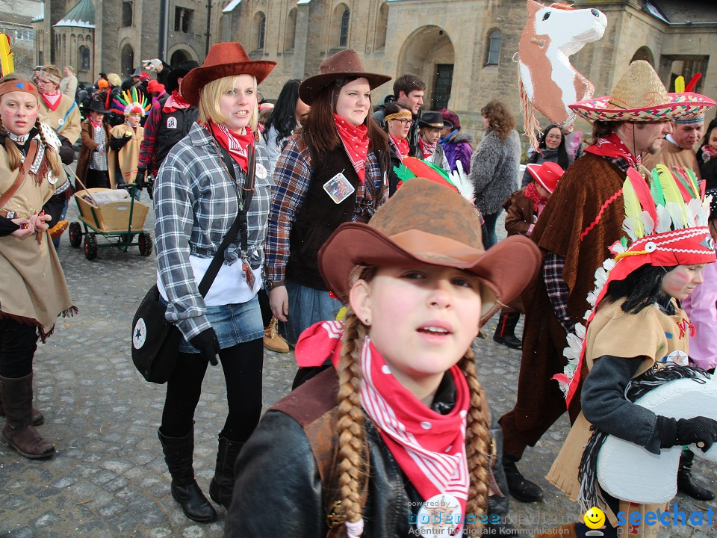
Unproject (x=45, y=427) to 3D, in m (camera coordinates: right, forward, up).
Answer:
(-1.93, 3.83, -0.97)

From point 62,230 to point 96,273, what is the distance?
10.7ft

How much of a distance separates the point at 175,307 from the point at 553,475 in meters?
1.87

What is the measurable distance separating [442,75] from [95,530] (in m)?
35.9

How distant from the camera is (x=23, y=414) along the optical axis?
3.55 m

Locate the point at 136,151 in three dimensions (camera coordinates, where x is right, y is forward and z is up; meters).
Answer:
(-3.44, 9.62, 1.82)

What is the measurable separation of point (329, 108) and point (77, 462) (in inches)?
95.9

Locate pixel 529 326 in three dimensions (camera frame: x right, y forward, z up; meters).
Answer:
(0.96, 3.53, -0.33)

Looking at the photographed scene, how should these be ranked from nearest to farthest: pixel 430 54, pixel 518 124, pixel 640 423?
pixel 640 423 < pixel 518 124 < pixel 430 54

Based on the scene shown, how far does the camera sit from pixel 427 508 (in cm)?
152

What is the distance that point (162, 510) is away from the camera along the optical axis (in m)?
3.13

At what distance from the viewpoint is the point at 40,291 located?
143 inches

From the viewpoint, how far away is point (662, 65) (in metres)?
29.2

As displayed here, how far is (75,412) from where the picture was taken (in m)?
4.06

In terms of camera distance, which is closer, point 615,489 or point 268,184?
point 615,489

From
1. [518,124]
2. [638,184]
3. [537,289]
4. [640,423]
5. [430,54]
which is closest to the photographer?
[640,423]

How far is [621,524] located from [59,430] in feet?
10.4

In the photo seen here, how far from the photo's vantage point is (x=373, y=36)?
39351 mm

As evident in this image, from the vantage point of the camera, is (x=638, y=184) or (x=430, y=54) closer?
(x=638, y=184)

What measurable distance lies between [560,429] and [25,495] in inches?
136

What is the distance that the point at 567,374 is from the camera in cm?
303

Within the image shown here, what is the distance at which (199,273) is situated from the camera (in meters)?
2.82

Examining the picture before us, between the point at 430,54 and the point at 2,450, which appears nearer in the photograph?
the point at 2,450
